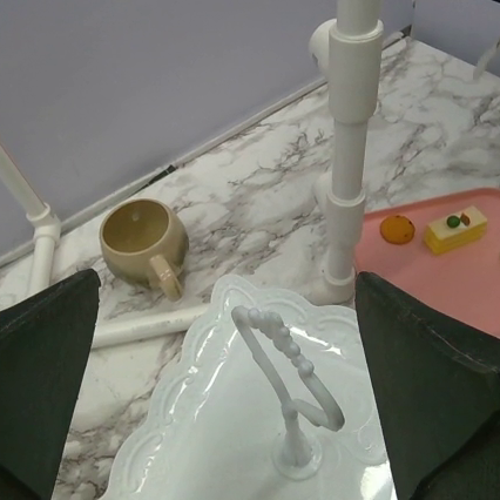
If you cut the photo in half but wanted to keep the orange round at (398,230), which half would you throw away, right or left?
left

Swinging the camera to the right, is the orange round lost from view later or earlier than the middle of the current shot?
later

